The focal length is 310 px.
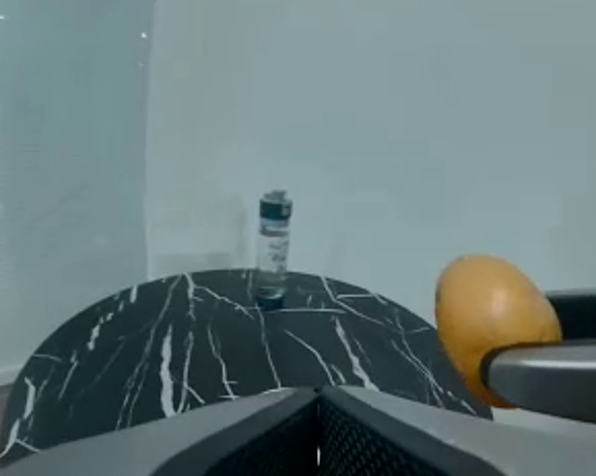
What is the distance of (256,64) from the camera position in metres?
1.06

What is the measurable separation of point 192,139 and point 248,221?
501mm

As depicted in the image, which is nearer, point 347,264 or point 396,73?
point 396,73

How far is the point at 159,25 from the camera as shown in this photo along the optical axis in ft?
3.97

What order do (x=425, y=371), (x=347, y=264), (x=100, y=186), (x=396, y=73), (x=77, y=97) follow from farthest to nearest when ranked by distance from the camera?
(x=100, y=186) → (x=77, y=97) → (x=347, y=264) → (x=396, y=73) → (x=425, y=371)

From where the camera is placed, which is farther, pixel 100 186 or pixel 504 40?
pixel 100 186

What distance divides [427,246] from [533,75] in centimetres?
47.8

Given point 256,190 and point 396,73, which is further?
point 256,190

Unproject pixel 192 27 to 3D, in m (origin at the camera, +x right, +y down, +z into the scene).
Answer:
(-0.509, -0.984, 1.265)

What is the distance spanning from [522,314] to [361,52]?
879 mm

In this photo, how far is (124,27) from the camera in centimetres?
113.3

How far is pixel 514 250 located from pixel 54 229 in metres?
1.66

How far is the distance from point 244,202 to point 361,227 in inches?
20.56

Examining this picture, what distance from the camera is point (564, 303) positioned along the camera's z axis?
16.1 centimetres

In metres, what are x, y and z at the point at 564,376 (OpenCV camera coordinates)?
(0.106, 0.057, 0.095)

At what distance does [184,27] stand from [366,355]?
157.5 centimetres

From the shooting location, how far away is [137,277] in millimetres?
1522

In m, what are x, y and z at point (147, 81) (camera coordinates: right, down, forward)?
(-0.700, -0.712, 1.271)

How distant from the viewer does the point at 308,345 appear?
1.887 feet

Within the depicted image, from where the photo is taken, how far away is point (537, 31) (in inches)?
19.02

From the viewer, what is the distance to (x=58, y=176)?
3.761 feet

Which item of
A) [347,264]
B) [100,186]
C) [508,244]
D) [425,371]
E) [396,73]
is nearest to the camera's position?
[425,371]

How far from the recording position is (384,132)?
31.19 inches
